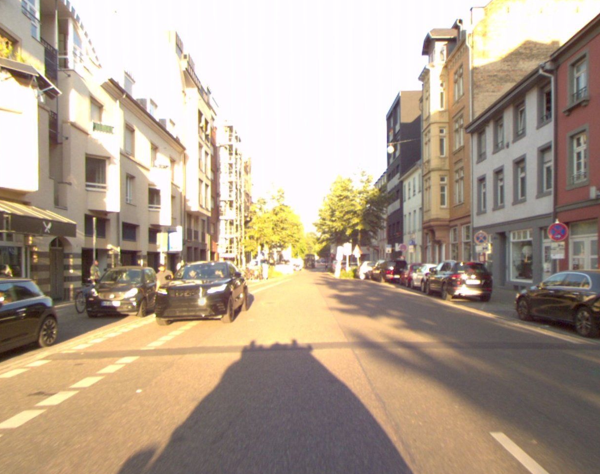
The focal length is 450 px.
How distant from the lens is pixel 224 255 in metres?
48.3

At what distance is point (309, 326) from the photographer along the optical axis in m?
11.2

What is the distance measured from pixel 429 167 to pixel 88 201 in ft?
76.4

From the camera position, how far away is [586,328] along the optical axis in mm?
9201

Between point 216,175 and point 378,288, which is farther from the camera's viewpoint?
point 216,175

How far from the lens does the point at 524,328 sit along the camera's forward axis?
10949 millimetres

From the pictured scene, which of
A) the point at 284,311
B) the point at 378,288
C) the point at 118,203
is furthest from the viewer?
the point at 378,288

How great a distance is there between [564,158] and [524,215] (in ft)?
12.6

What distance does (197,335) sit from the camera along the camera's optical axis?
10.5 metres

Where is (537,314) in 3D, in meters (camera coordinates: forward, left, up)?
(11.22, -6.12, -2.01)

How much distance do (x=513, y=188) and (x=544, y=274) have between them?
4.93 metres

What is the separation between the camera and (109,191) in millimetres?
21241

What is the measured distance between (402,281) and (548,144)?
12.5 m

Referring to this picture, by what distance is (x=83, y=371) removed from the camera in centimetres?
727

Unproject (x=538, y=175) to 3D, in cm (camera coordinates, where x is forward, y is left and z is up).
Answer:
(1971, -1058, 268)

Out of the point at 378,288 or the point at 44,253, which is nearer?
the point at 44,253

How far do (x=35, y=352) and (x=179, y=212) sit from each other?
26591mm

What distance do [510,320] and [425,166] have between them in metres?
23.3

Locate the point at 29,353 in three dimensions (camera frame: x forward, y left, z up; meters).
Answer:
(8.95, 5.40, -2.34)

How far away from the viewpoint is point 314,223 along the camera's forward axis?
217 ft

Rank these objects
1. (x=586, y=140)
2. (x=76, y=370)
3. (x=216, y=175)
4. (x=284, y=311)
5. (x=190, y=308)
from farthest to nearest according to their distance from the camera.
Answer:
(x=216, y=175) > (x=586, y=140) > (x=284, y=311) > (x=190, y=308) > (x=76, y=370)

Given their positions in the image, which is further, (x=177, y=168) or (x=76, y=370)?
(x=177, y=168)

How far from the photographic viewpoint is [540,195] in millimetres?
19385
